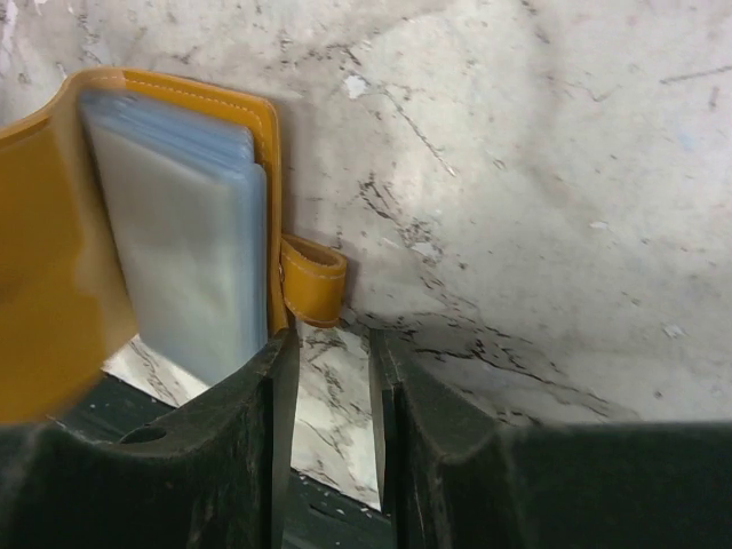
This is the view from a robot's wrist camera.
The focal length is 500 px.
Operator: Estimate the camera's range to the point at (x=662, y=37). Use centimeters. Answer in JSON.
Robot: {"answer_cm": 9.0}
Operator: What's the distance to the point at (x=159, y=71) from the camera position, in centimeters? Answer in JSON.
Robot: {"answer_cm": 15.6}
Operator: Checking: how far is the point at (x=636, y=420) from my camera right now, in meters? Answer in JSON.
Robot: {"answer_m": 0.121}
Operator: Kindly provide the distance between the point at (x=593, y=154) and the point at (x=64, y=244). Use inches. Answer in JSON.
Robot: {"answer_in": 5.5}
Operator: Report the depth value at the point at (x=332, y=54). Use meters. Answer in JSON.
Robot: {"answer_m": 0.124}
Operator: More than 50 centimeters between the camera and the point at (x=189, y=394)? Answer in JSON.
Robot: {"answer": false}
